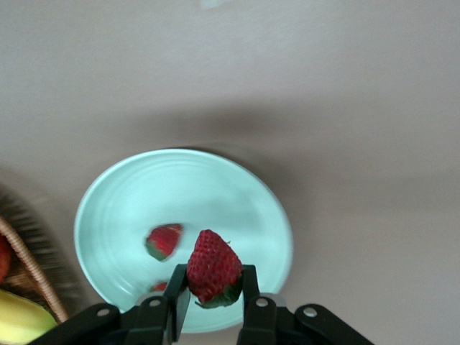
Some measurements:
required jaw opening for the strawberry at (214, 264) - 2.9 cm
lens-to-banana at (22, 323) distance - 26.2 cm
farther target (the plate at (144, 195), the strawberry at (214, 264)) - the plate
